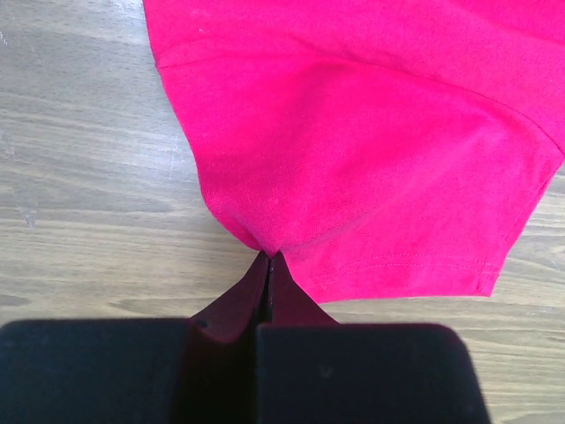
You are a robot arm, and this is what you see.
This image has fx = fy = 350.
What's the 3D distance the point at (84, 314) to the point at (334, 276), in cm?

Approx. 16.2 cm

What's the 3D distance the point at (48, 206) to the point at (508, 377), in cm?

Approx. 34.6 cm

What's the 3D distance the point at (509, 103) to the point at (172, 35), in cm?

Approx. 17.1 cm

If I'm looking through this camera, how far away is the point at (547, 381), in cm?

Approx. 27.6 cm

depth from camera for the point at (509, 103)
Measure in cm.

Approx. 17.8 cm

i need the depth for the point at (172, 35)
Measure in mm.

Approx. 153 mm

